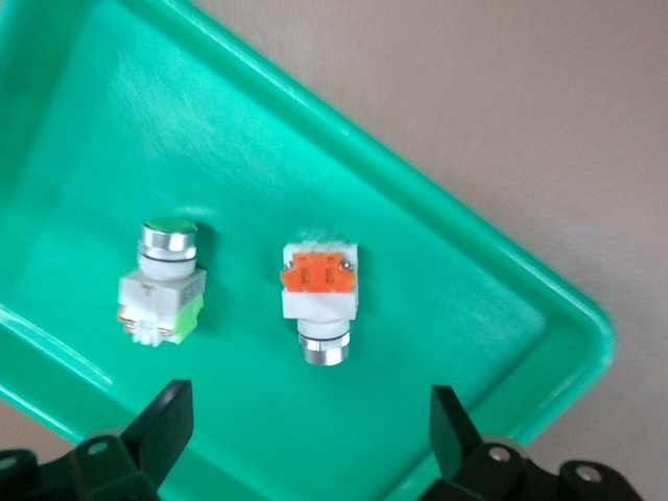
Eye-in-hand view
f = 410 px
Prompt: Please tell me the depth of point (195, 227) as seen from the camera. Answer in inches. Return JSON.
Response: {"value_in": 8.9}

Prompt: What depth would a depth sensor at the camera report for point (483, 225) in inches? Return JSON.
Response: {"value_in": 7.3}

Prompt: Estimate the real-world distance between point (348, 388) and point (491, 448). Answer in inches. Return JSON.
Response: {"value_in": 5.8}

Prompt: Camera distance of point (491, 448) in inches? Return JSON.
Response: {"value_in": 4.2}

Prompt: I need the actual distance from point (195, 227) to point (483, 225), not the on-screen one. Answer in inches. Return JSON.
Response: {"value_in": 6.0}

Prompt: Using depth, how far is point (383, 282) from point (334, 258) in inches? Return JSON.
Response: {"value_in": 1.7}

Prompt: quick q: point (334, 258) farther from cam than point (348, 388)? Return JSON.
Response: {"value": false}

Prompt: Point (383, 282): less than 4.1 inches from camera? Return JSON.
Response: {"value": false}

